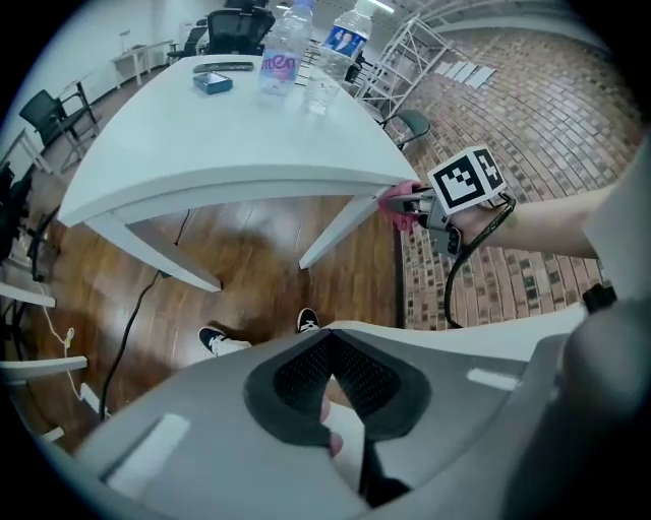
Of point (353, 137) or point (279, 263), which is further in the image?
point (279, 263)

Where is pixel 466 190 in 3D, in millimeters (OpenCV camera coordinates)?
(166, -80, 142)

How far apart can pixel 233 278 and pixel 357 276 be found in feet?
2.517

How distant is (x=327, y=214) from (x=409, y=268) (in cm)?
74.2

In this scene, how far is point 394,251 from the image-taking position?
1.291 meters

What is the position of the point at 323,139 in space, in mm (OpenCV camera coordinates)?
(-8, -176, 201)

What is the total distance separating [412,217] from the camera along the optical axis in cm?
27.3

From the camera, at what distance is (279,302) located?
2.595 feet

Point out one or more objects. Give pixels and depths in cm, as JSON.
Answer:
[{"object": "wooden floor", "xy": [254, 285], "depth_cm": 76.6}]

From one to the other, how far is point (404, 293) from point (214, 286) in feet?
3.856

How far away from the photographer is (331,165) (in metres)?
0.186

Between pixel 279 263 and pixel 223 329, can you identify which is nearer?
pixel 223 329

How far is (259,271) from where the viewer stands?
0.802 m

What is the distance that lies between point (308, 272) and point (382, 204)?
68.5 cm

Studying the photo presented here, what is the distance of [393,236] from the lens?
135.2cm

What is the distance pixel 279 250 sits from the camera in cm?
88.6

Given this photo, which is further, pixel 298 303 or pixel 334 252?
pixel 334 252

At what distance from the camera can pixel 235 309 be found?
68.7cm
